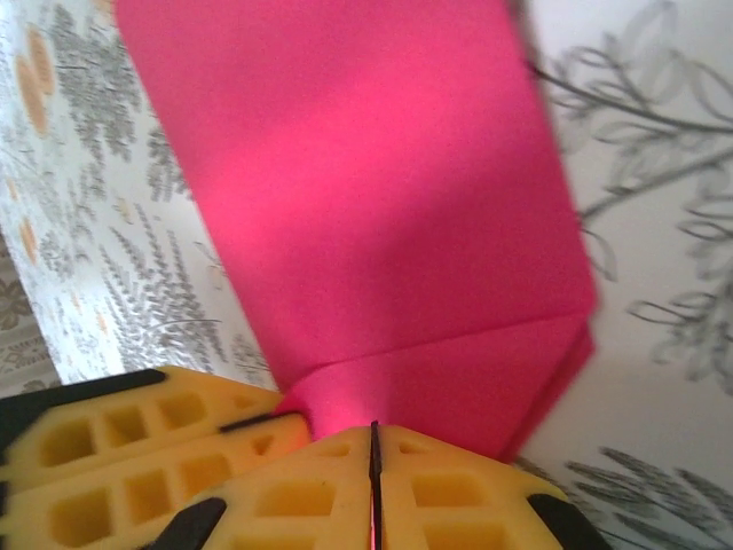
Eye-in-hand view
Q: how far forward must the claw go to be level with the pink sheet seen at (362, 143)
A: 1.2 centimetres
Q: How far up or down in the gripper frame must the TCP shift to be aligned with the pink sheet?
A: up by 5.9 centimetres
